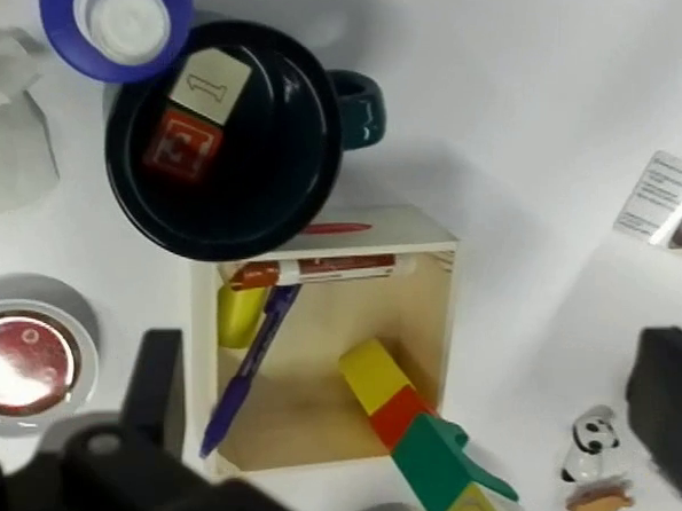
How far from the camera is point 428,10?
44.8 cm

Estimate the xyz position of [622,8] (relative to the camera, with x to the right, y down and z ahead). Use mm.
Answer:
(154, -137, 482)

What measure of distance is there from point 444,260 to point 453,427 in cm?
8.5

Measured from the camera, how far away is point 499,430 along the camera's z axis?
57.5 centimetres

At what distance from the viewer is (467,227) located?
0.507m

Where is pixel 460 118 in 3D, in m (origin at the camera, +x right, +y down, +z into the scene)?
(0.065, -0.077, 0.478)

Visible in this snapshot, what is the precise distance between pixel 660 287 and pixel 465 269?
0.461 feet

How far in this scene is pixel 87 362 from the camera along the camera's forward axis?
45.3 centimetres

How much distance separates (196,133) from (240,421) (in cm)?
17.6

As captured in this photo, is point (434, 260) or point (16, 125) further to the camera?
point (434, 260)

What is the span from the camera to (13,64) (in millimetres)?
371

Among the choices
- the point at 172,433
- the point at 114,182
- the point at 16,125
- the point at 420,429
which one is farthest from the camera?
the point at 420,429

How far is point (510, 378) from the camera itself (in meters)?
0.561

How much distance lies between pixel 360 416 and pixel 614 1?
273mm

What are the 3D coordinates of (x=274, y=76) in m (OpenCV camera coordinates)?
(-0.031, -0.083, 0.387)

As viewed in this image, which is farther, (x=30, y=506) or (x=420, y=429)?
(x=420, y=429)

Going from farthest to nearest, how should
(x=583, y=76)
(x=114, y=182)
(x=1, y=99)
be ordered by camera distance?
(x=583, y=76) > (x=1, y=99) > (x=114, y=182)

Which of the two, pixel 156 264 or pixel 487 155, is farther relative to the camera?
pixel 487 155

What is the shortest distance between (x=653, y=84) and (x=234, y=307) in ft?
0.909

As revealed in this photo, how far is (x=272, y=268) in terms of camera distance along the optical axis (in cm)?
42.7

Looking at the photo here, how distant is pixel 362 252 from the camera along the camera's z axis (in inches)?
16.61

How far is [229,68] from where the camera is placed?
379 mm

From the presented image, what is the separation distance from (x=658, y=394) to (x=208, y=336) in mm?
296
